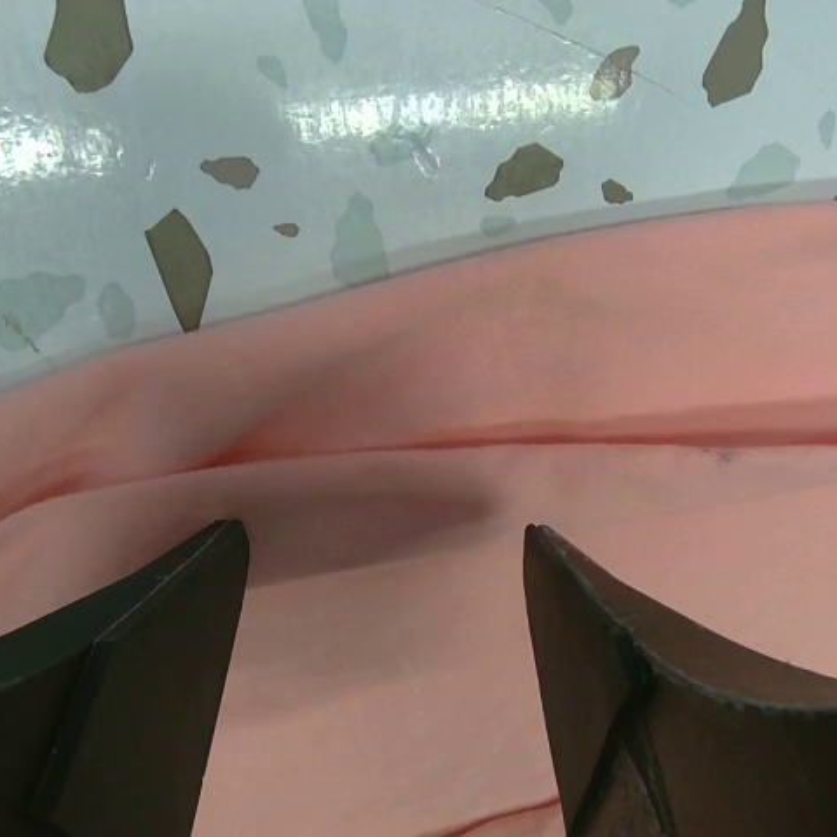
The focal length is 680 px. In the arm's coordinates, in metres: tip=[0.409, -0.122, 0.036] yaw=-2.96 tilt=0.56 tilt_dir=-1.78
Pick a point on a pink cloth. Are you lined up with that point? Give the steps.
Pink cloth: at (721, 396)
Going straight down, the gripper lands at: (367, 498)
Gap right in the picture ≈ 0.099 m
Gap up in the picture ≈ 0.018 m
Picture right, in the arm's axes = (cos(yaw), sin(yaw)) = (cos(-2.96), sin(-2.96)) = (-0.984, -0.181)
Picture up, in the arm's axes = (-sin(yaw), cos(yaw)) = (0.181, -0.984)
Move = gap right · picture right + gap up · picture up = 0.099 · (-0.984, -0.181) + 0.018 · (0.181, -0.984) = (-0.094, -0.036) m
New position = tip + move = (0.409, -0.122) + (-0.094, -0.036) = (0.315, -0.158) m
Length of the move = √((-0.094)² + (-0.036)²) = 0.101 m
Lined up (within 0.02 m)? 0.101 ≥ 0.02, so no
